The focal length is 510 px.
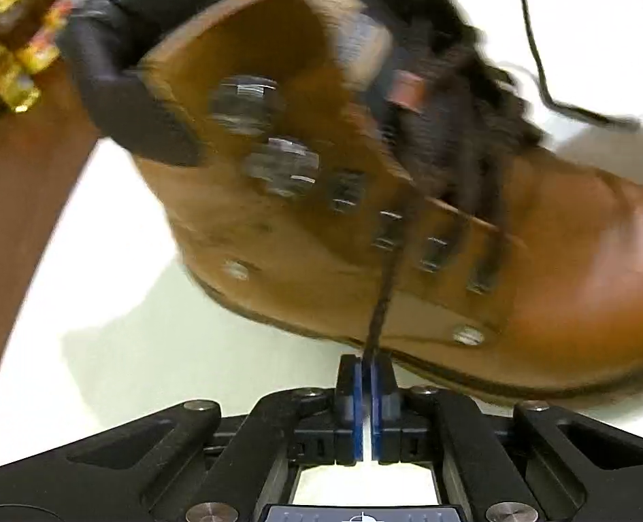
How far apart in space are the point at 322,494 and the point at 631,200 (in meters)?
0.20

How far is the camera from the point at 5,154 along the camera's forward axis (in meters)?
1.46

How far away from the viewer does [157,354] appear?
0.28 meters

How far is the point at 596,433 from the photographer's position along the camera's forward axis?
0.07m

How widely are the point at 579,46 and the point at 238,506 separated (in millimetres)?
388

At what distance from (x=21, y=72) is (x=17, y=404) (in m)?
1.69

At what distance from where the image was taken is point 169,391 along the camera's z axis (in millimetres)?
268

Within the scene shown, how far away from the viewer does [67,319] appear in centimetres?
29.7

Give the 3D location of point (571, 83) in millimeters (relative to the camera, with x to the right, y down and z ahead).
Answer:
(174, -125, 312)

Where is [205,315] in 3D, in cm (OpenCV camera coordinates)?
(-6.6, 3.1, 28.3)

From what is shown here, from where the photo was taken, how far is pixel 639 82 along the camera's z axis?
30.4 centimetres

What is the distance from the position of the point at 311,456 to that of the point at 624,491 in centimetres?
5.8

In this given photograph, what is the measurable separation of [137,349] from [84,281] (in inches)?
2.59

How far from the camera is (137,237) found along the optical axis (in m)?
0.31

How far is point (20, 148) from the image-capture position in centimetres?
145.1

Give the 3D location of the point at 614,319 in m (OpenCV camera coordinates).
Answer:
(0.119, 0.025, 0.183)

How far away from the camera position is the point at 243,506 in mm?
62
